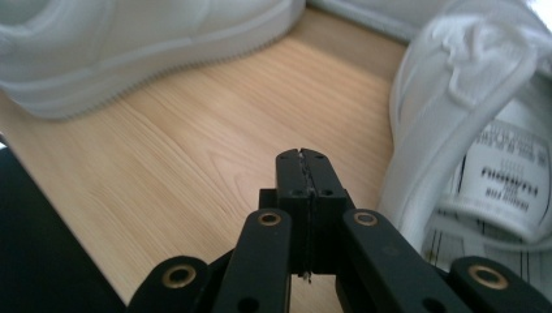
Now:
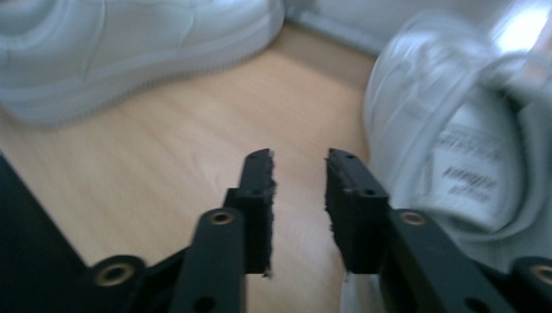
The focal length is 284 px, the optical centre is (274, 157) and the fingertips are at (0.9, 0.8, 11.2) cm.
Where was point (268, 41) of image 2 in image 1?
[288, 26]
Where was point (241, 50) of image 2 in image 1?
[259, 37]
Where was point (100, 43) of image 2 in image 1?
[109, 31]
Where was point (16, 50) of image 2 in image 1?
[19, 39]
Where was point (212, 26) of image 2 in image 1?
[228, 11]
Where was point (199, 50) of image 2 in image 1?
[214, 37]
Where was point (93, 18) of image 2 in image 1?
[99, 5]
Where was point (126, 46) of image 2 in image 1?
[137, 34]
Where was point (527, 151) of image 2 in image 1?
out of view
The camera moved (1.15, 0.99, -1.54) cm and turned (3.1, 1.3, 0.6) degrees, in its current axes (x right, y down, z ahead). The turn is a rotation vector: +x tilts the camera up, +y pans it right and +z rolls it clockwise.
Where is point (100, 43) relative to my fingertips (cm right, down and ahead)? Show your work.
In image 1: (109, 31)
Lens distortion: small
Without the rotation = (109, 31) rotated by (-3.1, -1.3, -0.6) degrees = (103, 49)
Shift in y = 49 - 43 = 6 px, too small to triangulate
Depth by eye: about 22.4 cm
Right of the camera: about -13.9 cm
Down from the camera: about -9.1 cm
From the fingertips = (right, down, depth) - fingertips = (-13.9, -9.1, 22.4) - (0.9, 0.8, 11.2) = (-14.8, -9.9, 11.2) cm
Would the fingertips close on that exact spot? no
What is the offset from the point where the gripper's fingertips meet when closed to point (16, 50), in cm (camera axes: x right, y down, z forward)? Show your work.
In image 1: (19, 39)
Lens distortion: small
Without the rotation = (19, 39) rotated by (-3.1, -1.3, -0.6) degrees = (11, 57)
Shift in y = 57 - 50 = 7 px, too small to triangulate
Depth by eye: about 20.2 cm
Right of the camera: about -18.6 cm
Down from the camera: about -7.7 cm
From the fingertips = (right, down, depth) - fingertips = (-18.6, -7.7, 20.2) - (0.9, 0.8, 11.2) = (-19.5, -8.5, 9.0) cm
Would the fingertips close on that exact spot? no
